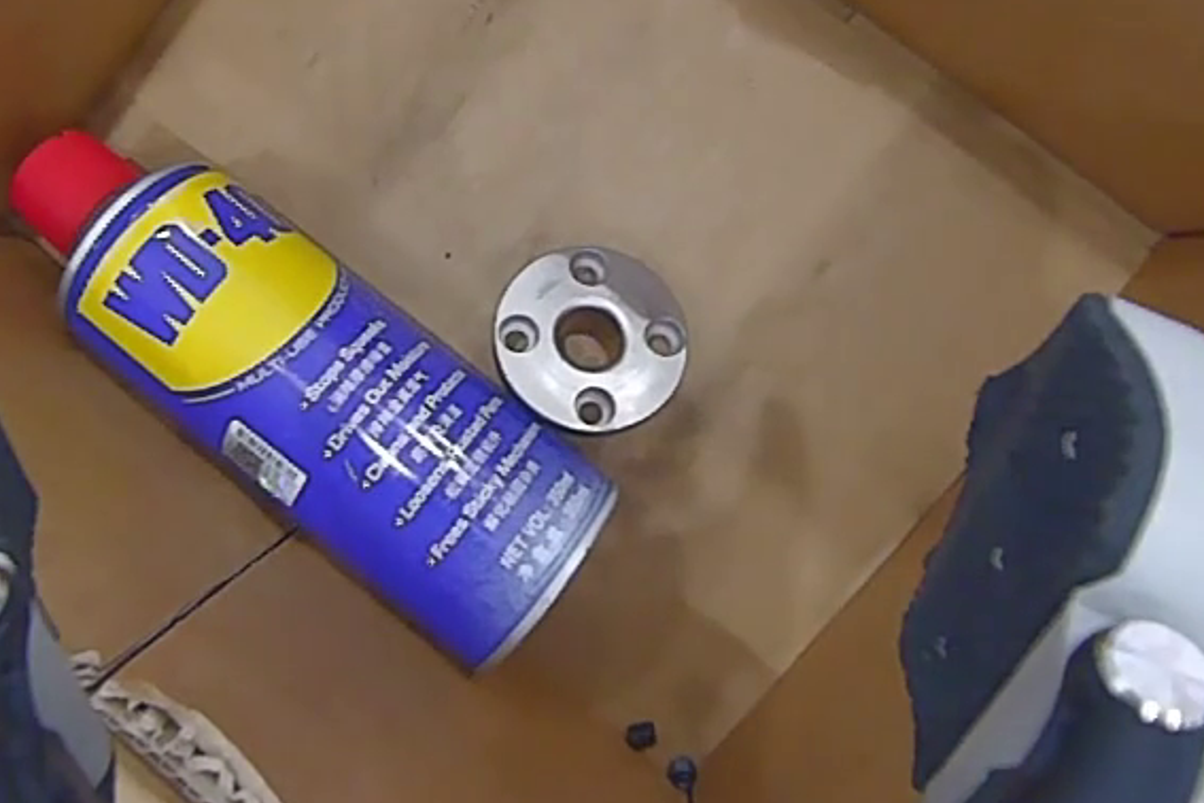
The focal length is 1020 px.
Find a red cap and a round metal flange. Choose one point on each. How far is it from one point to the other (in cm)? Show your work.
Red cap: pixel (69, 175), depth ≈ 28.7 cm
Round metal flange: pixel (587, 323), depth ≈ 29.8 cm
Difference in the image plane ≈ 15.3 cm
Depth difference = 29.8 - 28.7 = 1.1 cm
Total distance = √(difference in the image plane² + depth difference²) = √(15.3² + 1.1²) = 15.3 cm
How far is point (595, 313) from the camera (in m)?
0.292
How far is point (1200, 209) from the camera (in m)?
0.255
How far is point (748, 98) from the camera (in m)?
0.305
